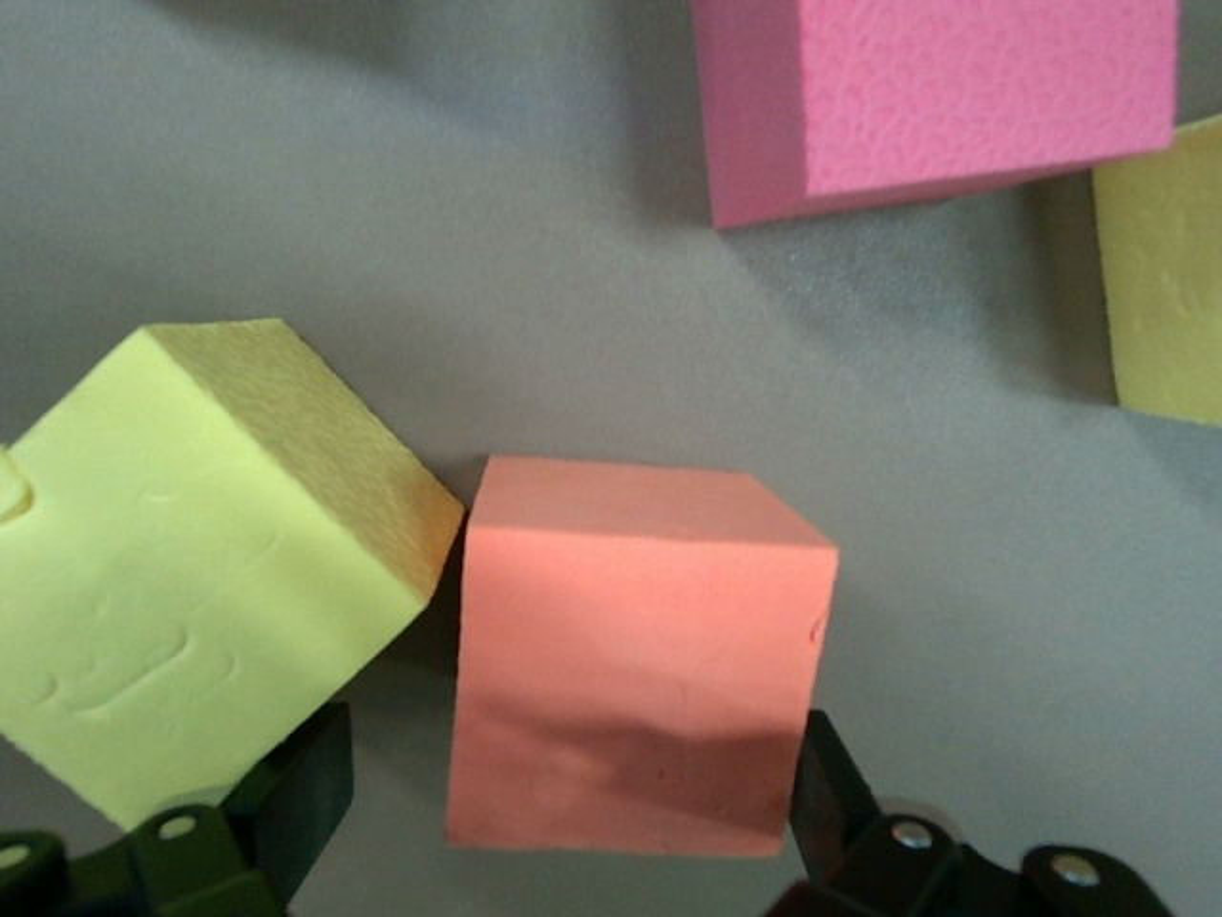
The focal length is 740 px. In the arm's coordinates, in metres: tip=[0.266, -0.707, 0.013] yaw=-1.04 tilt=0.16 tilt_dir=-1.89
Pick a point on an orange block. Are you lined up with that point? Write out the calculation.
Orange block: at (640, 660)
Going straight down, the gripper lands at: (570, 746)
Error right in the image ≈ 0.012 m
Error up in the image ≈ 0.036 m
Image right, in the arm's axes = (cos(yaw), sin(yaw)) = (cos(-1.04), sin(-1.04)) = (0.506, -0.862)
Image up, in the arm's axes = (-sin(yaw), cos(yaw)) = (0.862, 0.506)
Move = error right · image right + error up · image up = 0.012 · (0.506, -0.862) + 0.036 · (0.862, 0.506) = (0.037, 0.008) m
Target = tip + move = (0.266, -0.707) + (0.037, 0.008) = (0.303, -0.699) m
Distance to move = √(0.037² + 0.008²) = 0.038 m
Lined up (within 0.02 m)? 0.038 ≥ 0.02, so no
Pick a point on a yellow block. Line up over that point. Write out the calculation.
Yellow block: at (193, 575)
Going straight down, the gripper lands at: (570, 746)
Error right in the image ≈ -0.056 m
Error up in the image ≈ 0.057 m
Image right, in the arm's axes = (cos(yaw), sin(yaw)) = (cos(-1.04), sin(-1.04)) = (0.506, -0.862)
Image up, in the arm's axes = (-sin(yaw), cos(yaw)) = (0.862, 0.506)
Move = error right · image right + error up · image up = -0.056 · (0.506, -0.862) + 0.057 · (0.862, 0.506) = (0.021, 0.077) m
Target = tip + move = (0.266, -0.707) + (0.021, 0.077) = (0.287, -0.630) m
Distance to move = √(0.021² + 0.077²) = 0.080 m
Lined up before the move (within 0.02 m)? 0.080 ≥ 0.02, so no
